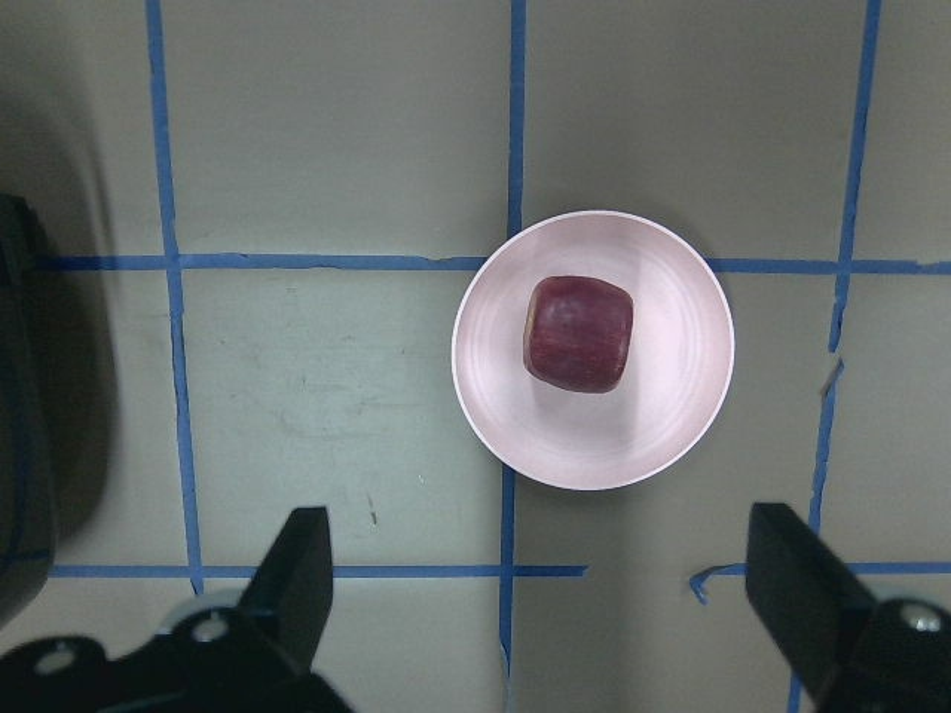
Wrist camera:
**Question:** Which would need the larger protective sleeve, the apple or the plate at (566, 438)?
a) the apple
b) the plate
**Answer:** b)

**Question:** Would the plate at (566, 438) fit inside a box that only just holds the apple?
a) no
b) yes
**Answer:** a)

